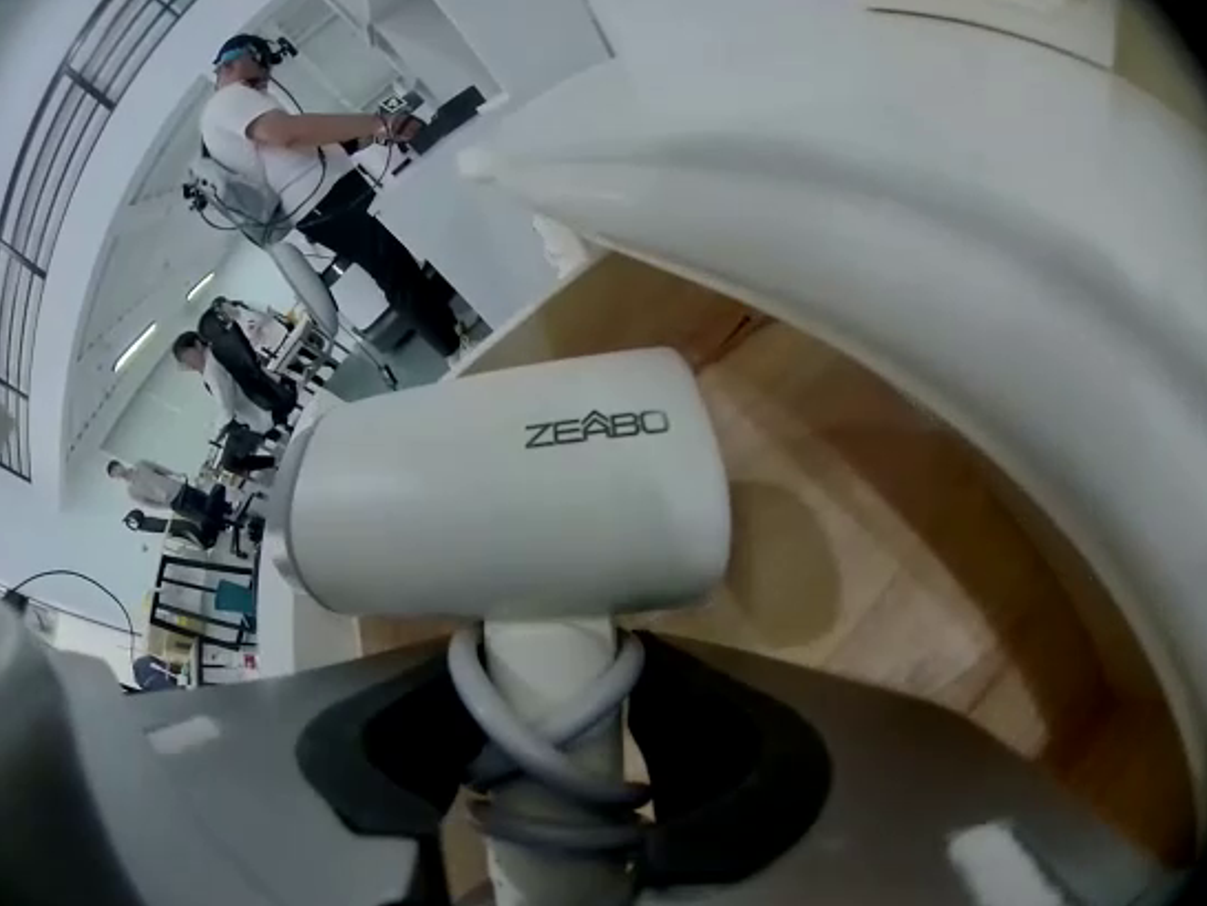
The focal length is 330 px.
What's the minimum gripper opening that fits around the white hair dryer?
I'd put it at 0.064 m.
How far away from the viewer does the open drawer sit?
Roughly 0.107 m.
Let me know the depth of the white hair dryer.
Maybe 0.072 m.
